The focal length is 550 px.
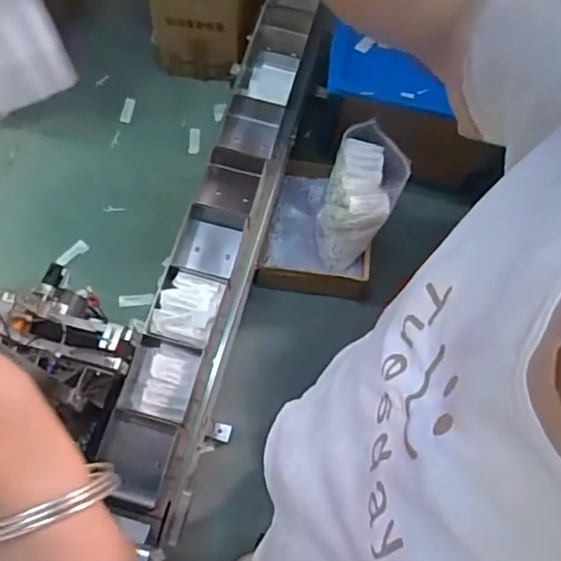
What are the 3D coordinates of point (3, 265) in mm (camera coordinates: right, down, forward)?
(-725, -40, 1416)

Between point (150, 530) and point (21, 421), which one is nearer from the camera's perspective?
point (21, 421)

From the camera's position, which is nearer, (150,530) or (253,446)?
(150,530)

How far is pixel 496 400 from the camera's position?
236mm

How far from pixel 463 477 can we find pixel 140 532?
90.2cm

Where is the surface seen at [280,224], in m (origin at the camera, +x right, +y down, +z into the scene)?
(0.000, -0.153, 1.471)

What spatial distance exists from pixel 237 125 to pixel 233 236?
0.294 m

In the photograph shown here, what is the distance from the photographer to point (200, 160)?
1.614 m

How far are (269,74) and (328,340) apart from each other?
2.238 feet

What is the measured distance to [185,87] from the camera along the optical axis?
173.5cm

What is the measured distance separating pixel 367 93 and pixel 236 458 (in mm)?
899

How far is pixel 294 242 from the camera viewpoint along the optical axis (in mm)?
1446

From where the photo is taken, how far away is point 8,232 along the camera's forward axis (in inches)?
55.69

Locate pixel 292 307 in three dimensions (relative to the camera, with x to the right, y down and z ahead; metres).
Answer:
(0.031, 0.070, 1.441)

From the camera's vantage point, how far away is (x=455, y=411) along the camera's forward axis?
0.871ft

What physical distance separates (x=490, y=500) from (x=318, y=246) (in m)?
1.251

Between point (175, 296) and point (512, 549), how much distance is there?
962 millimetres

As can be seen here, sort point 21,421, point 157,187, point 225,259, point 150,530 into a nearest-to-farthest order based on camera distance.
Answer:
point 21,421
point 150,530
point 225,259
point 157,187

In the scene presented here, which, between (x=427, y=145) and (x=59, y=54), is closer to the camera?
(x=59, y=54)

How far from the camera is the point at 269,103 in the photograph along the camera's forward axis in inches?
51.21

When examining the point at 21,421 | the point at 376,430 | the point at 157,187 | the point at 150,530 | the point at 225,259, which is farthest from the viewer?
the point at 157,187

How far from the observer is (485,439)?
235mm

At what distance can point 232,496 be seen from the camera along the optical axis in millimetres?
1290
